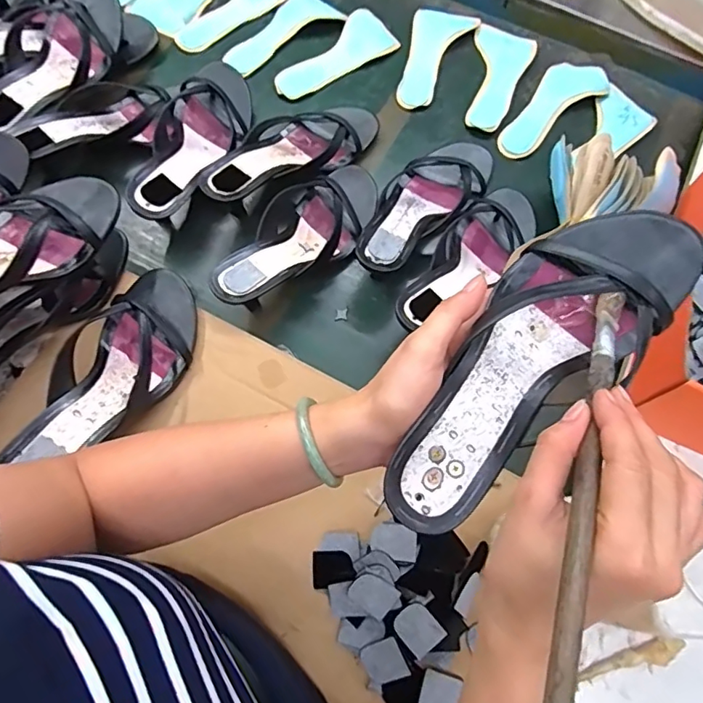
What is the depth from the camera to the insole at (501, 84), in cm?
70.5
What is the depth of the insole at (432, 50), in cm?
71.7
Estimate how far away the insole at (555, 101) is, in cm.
68.8
